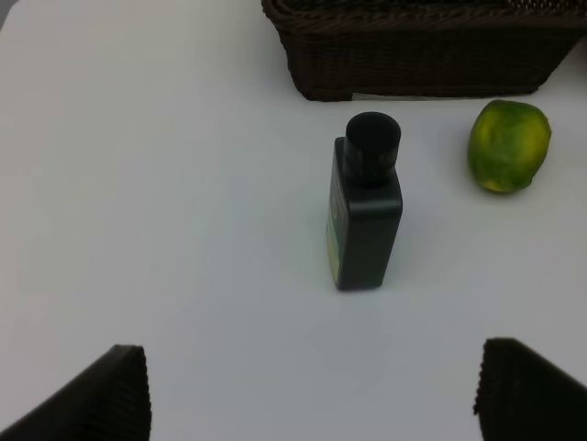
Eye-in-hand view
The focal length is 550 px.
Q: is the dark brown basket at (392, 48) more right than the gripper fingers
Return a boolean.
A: True
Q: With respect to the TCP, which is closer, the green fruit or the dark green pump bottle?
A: the dark green pump bottle
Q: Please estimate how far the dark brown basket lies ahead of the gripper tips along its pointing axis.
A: Approximately 38.9 centimeters.
